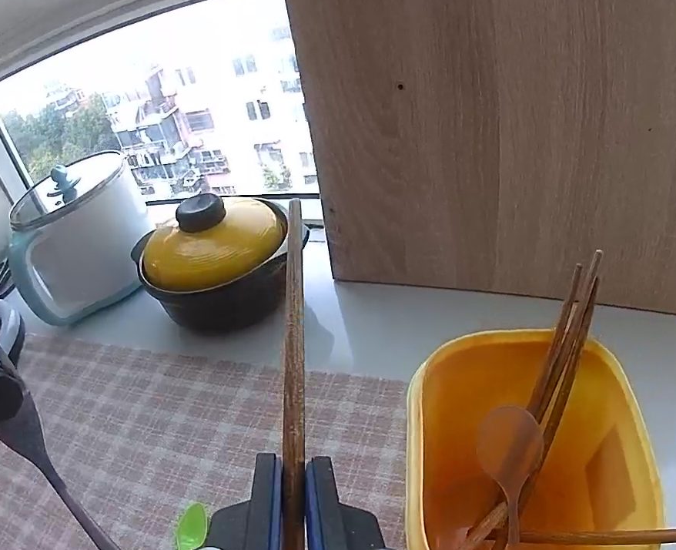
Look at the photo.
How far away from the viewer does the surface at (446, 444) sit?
about 27.5 cm

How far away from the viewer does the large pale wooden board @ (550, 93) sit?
about 35.1 cm

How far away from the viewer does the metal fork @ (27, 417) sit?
about 15.1 cm

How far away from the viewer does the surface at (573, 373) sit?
about 22.5 cm

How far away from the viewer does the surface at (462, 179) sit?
about 41.9 cm

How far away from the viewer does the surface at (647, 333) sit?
about 40.1 cm

